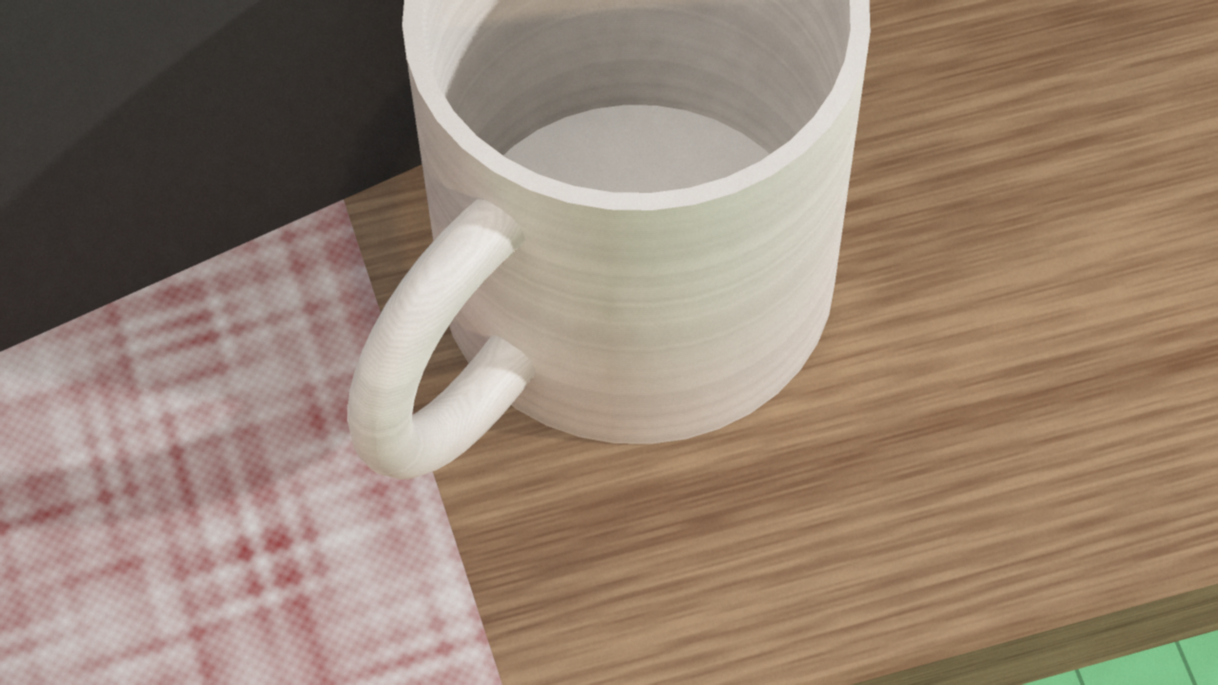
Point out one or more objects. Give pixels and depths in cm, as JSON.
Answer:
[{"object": "mug", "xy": [605, 267], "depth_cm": 37.1}]

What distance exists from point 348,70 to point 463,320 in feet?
0.157

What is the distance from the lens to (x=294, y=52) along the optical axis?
405 millimetres

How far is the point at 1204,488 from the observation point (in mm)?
419

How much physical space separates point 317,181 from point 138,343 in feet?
0.144

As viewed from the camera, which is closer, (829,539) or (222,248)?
(829,539)

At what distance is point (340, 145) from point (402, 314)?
82 mm

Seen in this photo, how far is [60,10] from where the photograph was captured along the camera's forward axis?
0.368 m

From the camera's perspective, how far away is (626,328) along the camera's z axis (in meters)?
0.387

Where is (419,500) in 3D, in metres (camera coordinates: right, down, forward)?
(-0.033, 0.028, 0.419)

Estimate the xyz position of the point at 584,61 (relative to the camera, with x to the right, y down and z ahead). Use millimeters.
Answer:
(-4, -51, 439)

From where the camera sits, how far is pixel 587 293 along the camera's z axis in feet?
1.243

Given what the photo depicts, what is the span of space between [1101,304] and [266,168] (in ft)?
0.502

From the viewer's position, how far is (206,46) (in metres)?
0.392

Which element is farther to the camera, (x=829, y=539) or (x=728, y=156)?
(x=728, y=156)

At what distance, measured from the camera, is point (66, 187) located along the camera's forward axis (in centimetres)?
40.4

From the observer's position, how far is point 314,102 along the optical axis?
420 millimetres

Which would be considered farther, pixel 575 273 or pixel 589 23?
pixel 589 23
